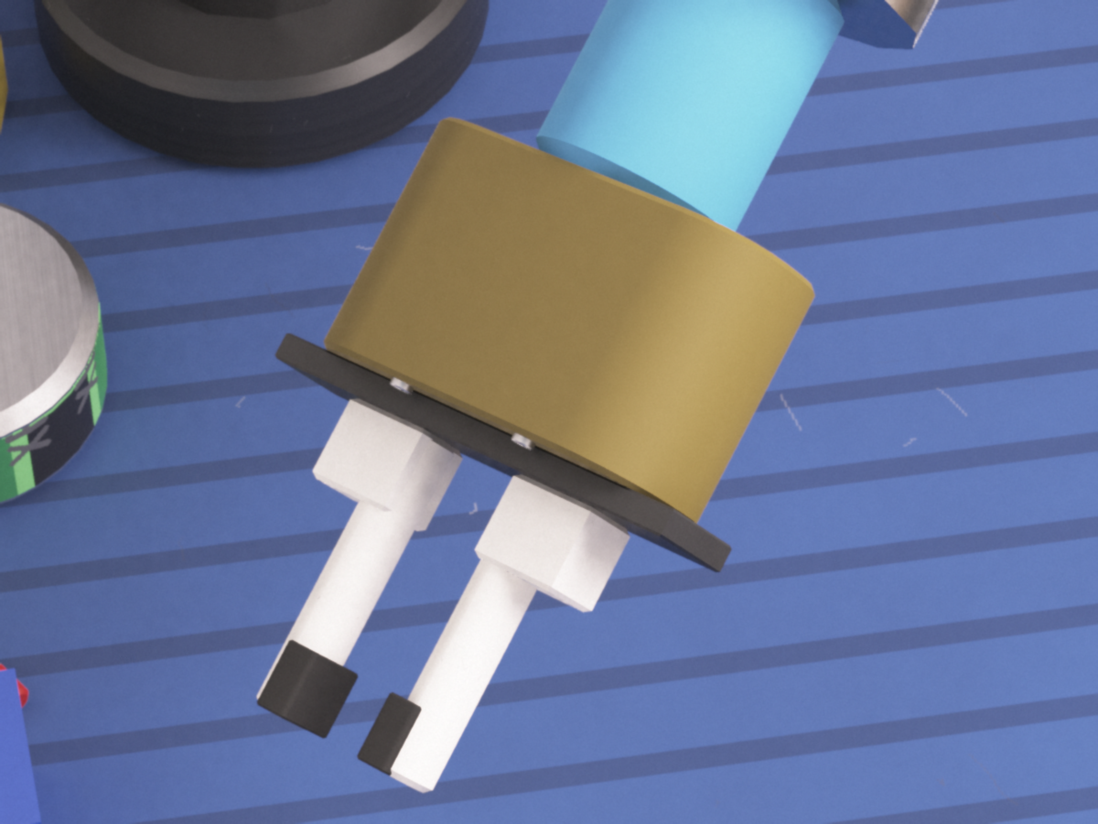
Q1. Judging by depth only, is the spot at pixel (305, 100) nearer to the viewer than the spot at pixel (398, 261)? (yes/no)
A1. no

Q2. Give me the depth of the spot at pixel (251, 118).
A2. approximately 113.8cm

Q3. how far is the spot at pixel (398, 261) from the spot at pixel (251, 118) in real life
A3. approximately 29.3cm

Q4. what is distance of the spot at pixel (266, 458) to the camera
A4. approximately 109.8cm

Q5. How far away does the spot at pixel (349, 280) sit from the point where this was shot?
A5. approximately 113.5cm

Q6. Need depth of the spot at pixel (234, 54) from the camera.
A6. approximately 113.8cm

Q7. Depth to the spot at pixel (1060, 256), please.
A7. approximately 114.1cm

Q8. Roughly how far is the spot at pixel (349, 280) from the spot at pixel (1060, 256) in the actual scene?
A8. approximately 19.2cm

